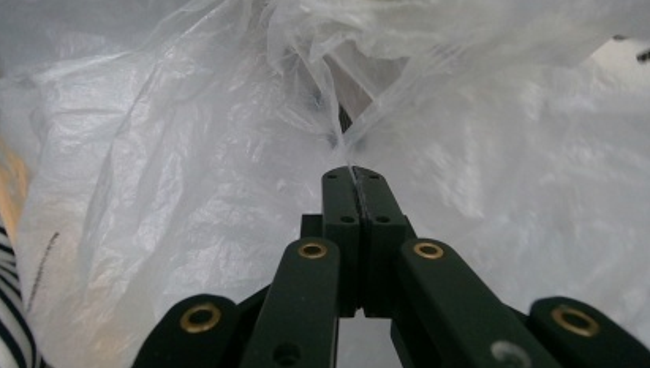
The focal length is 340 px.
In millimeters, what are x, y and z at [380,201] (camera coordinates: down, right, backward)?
(5, 15, -92)

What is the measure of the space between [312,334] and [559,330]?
0.138 ft

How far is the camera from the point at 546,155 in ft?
0.703

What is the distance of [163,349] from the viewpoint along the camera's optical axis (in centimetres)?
5.2

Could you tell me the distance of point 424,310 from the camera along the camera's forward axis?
63 mm

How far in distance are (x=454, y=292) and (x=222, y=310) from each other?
42 millimetres

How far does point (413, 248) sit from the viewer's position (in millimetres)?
75

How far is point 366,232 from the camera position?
84 millimetres

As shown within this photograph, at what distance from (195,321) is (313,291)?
0.022 metres

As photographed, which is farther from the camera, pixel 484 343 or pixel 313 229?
pixel 313 229

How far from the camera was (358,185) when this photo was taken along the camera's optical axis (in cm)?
10.8

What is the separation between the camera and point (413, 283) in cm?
6.9

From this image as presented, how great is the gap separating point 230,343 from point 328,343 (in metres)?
0.017

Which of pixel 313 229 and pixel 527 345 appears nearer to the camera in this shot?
pixel 527 345

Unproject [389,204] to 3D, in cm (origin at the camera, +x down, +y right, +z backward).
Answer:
(0.5, 1.7, -9.1)

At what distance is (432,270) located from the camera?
69 mm

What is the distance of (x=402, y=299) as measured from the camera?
3.02 inches

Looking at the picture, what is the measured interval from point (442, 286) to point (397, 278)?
0.048 feet

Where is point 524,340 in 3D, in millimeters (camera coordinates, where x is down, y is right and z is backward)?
(24, 30, -52)
